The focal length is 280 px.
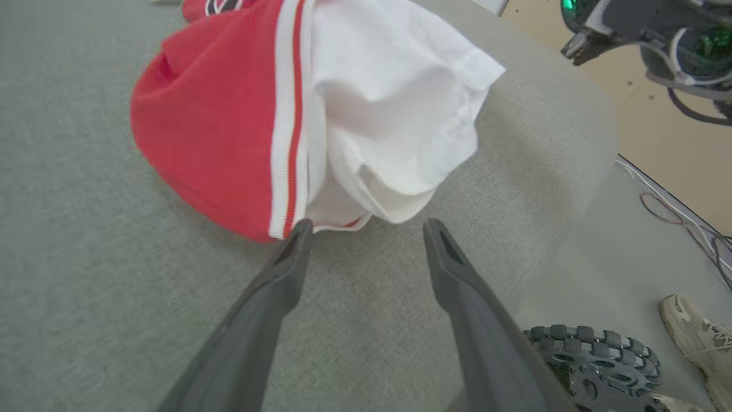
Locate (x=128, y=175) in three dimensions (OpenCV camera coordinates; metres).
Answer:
(-0.123, -0.012, 0.144)

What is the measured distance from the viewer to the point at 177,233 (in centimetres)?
13.7

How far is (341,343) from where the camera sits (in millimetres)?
139

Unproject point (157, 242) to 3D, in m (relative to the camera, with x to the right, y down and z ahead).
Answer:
(-0.098, 0.021, 0.132)

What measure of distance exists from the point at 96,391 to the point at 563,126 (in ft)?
1.365

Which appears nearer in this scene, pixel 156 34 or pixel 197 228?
pixel 197 228

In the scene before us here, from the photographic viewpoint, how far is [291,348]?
0.430 ft

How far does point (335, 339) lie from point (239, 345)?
87mm

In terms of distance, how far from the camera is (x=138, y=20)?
0.227 metres

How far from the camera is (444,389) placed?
0.461 ft

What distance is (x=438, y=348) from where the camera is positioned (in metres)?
0.151

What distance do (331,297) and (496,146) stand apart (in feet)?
0.665

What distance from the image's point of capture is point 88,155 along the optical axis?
14.4 cm

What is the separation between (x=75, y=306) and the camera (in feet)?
0.361

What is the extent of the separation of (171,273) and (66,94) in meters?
0.140

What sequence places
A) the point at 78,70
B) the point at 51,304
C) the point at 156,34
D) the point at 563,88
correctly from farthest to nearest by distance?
the point at 563,88, the point at 156,34, the point at 78,70, the point at 51,304

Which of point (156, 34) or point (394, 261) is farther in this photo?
point (156, 34)

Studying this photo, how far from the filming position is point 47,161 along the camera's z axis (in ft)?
0.448

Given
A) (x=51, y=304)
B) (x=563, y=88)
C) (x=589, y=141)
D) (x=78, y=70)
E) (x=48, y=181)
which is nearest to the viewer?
(x=51, y=304)

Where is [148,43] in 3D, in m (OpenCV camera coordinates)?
(-0.166, -0.121, 0.211)

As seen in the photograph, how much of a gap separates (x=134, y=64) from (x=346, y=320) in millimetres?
224

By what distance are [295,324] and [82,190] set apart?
12.4cm

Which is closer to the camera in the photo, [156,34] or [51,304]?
[51,304]
